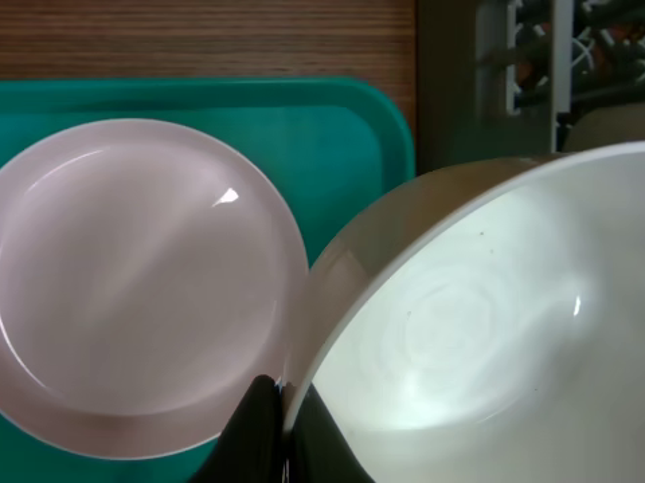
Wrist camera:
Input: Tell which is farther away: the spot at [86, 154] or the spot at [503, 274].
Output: The spot at [86, 154].
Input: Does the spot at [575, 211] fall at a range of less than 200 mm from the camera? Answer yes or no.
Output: Yes.
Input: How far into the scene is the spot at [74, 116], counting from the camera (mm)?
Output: 225 mm.
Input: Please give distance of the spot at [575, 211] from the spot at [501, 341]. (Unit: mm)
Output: 41 mm.
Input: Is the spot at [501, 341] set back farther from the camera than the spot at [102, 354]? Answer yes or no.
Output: No.
